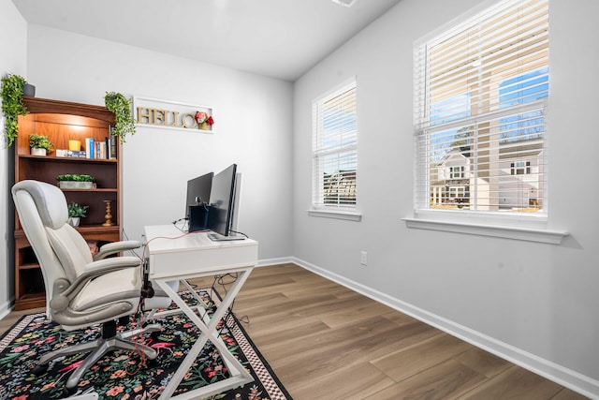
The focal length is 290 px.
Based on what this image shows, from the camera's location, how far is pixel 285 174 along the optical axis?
4.29 meters

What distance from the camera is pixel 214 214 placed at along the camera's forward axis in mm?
1770

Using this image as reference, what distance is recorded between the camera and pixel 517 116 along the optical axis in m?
1.79

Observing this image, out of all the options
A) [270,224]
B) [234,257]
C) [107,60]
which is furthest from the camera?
[270,224]

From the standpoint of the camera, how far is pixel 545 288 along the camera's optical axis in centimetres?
163

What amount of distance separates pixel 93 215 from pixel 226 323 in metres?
2.06

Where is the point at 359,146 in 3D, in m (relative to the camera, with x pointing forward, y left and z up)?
(3.02, -0.63, 0.56)

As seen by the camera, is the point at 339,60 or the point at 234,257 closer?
the point at 234,257

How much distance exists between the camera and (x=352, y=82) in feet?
10.4

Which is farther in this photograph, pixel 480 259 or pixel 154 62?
pixel 154 62

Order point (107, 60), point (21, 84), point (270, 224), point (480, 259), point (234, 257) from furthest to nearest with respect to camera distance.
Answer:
point (270, 224), point (107, 60), point (21, 84), point (480, 259), point (234, 257)

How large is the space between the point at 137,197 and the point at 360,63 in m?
2.90

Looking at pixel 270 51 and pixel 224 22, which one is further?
pixel 270 51

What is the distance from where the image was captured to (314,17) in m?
2.76

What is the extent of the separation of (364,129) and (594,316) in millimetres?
2149

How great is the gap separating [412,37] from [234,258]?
2.27 metres

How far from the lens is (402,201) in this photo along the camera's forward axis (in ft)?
8.21

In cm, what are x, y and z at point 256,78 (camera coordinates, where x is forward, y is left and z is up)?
(403, 60, 171)

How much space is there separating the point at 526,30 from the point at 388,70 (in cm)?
106

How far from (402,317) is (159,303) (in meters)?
1.86

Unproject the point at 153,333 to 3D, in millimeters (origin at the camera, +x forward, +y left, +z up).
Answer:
(2006, 1016, -927)

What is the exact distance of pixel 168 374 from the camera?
1615 mm

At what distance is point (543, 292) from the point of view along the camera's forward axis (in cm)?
163
